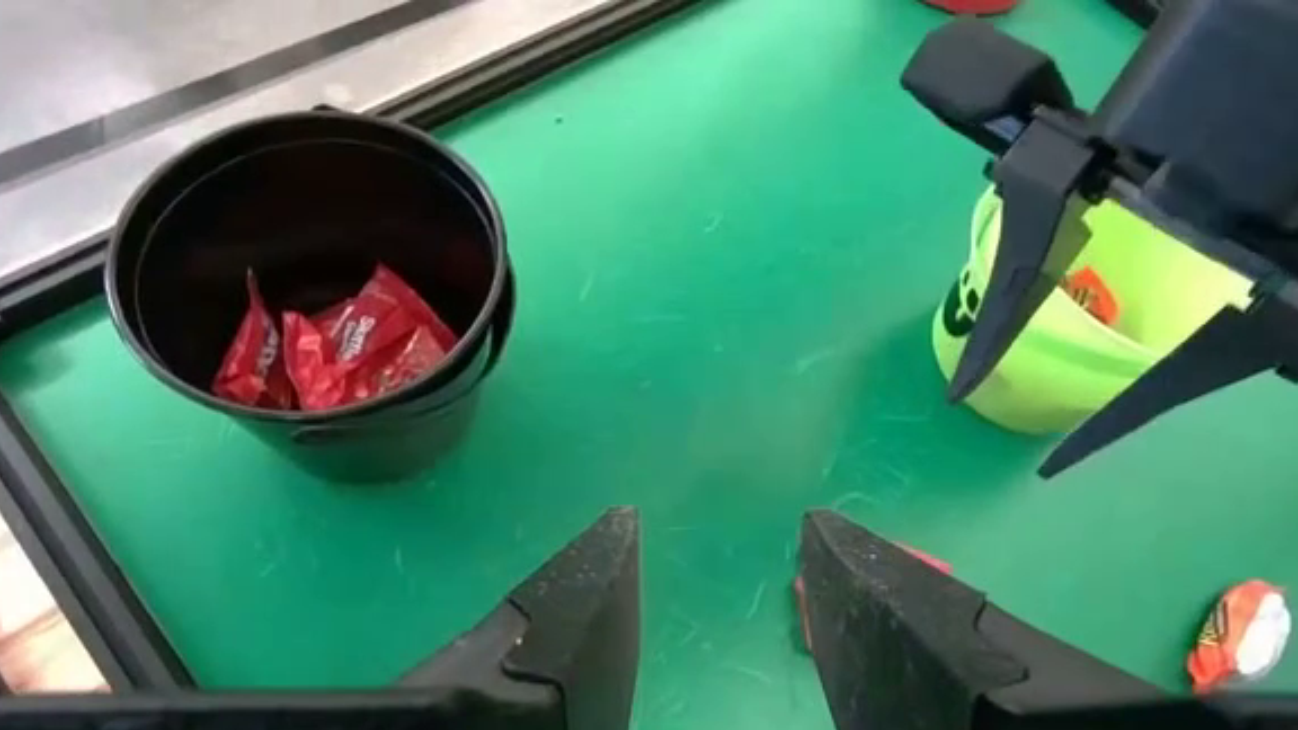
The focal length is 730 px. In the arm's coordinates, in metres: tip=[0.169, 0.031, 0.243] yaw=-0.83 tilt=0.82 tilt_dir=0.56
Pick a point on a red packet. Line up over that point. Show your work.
Red packet: pixel (253, 381)
Where the gripper would land: (575, 692)
Gap right in the image ~ -0.150 m
Gap up in the image ~ 0.117 m
Image right, in the arm's axes = (cos(yaw), sin(yaw)) = (cos(-0.83), sin(-0.83)) = (0.675, -0.738)
Image up, in the arm's axes = (-sin(yaw), cos(yaw)) = (0.738, 0.675)
Move = gap right * image right + gap up * image up = -0.150 * (0.675, -0.738) + 0.117 * (0.738, 0.675) = (-0.015, 0.190) m
Goal = tip + move = (0.169, 0.031) + (-0.015, 0.190) = (0.154, 0.221) m
Distance to move = sqrt((-0.015)**2 + 0.190**2) = 0.191 m
Already lined up (within 0.02 m)? 0.191 >= 0.02, so no
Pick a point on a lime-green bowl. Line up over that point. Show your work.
Lime-green bowl: pixel (1073, 359)
Where the gripper would land: (575, 692)
Gap right in the image ~ 0.223 m
Gap up in the image ~ 0.146 m
Image right, in the arm's axes = (cos(yaw), sin(yaw)) = (cos(-0.83), sin(-0.83)) = (0.675, -0.738)
Image up, in the arm's axes = (-sin(yaw), cos(yaw)) = (0.738, 0.675)
Move = gap right * image right + gap up * image up = 0.223 * (0.675, -0.738) + 0.146 * (0.738, 0.675) = (0.258, -0.066) m
Goal = tip + move = (0.169, 0.031) + (0.258, -0.066) = (0.427, -0.035) m
Distance to move = sqrt(0.258**2 + (-0.066)**2) = 0.266 m
Already lined up (within 0.02 m)? 0.266 >= 0.02, so no
